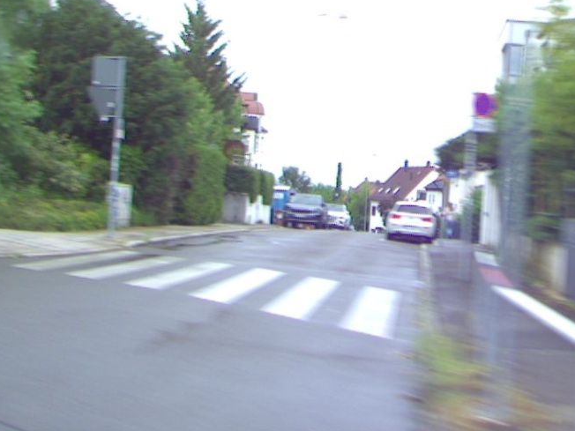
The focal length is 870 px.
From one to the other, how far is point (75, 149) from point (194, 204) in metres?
4.80

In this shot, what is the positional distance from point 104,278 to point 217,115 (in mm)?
28098

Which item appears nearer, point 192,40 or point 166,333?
point 166,333

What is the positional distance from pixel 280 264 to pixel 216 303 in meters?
6.53

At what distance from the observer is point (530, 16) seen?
18.4 ft

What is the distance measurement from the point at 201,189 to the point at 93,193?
16.2 ft

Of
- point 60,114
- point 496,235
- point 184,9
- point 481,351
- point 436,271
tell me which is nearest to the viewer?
point 481,351

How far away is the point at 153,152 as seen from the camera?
2508cm

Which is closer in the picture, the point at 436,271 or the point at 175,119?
the point at 436,271

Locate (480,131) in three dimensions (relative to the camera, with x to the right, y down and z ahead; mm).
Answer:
(3241, -1355, 14290)

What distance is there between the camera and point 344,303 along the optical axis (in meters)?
12.1

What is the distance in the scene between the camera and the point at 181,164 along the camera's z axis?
26.3 metres

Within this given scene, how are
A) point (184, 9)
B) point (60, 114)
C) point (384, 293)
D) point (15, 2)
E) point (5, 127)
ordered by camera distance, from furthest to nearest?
point (184, 9) > point (60, 114) > point (15, 2) > point (5, 127) > point (384, 293)

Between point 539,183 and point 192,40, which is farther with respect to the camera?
point 192,40

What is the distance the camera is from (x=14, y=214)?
18400mm

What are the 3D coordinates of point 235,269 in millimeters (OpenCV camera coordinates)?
(-867, 889, 15355)

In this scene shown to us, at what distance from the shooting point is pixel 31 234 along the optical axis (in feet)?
59.8

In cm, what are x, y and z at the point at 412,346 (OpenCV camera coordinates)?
(130, 131, 895)

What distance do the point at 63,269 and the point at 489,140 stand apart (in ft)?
25.3

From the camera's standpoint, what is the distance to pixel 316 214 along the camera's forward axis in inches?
1621

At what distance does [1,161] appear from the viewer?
1955 centimetres

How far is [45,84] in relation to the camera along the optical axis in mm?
24978

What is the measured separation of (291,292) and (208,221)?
17.6 meters
